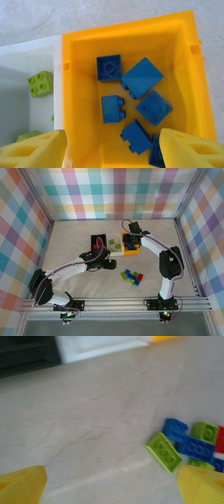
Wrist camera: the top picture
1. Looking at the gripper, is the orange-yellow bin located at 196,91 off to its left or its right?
That's right.
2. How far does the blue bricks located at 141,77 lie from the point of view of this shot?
That's 15.8 cm.
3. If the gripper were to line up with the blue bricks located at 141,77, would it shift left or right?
I'd say right.
